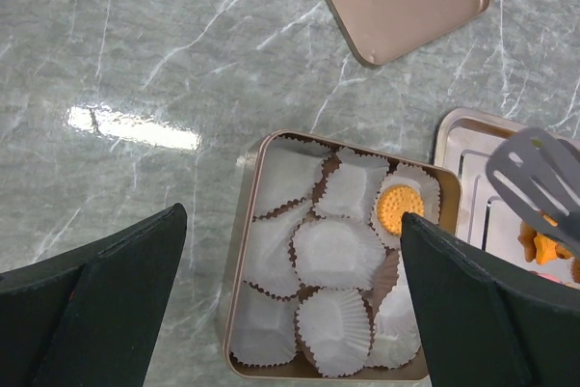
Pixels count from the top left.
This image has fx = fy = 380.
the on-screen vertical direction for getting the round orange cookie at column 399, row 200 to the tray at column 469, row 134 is up
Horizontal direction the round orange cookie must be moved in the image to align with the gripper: left.
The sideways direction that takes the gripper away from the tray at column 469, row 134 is left.
